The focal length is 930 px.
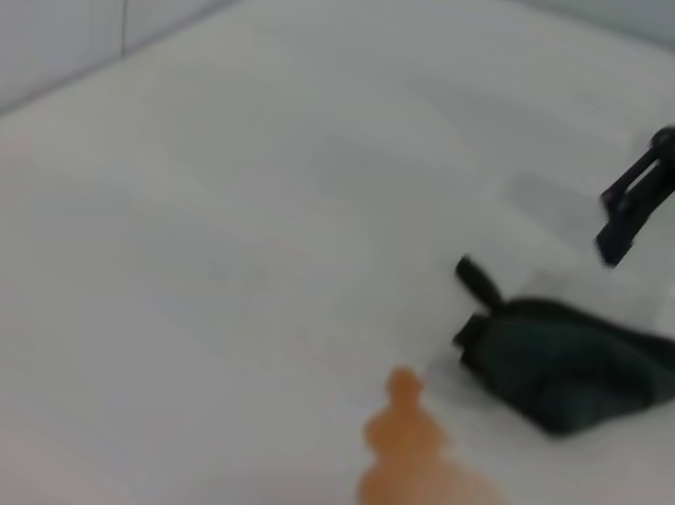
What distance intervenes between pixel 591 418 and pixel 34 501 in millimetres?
253

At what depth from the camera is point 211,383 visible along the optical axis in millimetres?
428

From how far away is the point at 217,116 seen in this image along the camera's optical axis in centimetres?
63.3

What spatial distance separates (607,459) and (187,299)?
219 mm

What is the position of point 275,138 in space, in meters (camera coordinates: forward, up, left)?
(0.626, 0.077, 0.042)

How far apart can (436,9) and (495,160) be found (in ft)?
0.895

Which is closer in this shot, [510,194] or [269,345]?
[269,345]

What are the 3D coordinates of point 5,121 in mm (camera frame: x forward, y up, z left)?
(575, 81, 205)

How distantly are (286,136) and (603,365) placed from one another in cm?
27.3

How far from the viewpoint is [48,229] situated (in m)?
0.497

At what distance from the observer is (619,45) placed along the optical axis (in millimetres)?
899

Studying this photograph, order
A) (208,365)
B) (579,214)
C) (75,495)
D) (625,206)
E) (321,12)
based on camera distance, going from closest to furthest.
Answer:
(75,495) < (208,365) < (625,206) < (579,214) < (321,12)

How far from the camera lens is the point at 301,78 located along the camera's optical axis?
0.708 metres

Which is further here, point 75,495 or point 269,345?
point 269,345

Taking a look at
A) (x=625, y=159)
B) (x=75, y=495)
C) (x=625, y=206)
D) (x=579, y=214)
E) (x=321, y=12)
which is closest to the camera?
(x=75, y=495)

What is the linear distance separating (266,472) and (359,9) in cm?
55.3

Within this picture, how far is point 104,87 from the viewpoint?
634 mm

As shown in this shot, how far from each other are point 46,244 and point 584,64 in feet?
1.772

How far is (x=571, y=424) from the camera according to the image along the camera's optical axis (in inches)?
17.20

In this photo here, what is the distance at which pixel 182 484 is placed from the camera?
1.242 feet

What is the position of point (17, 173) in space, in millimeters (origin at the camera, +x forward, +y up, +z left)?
(533, 46, 183)

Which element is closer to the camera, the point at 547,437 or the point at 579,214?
the point at 547,437

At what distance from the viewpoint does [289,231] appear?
1.774 ft
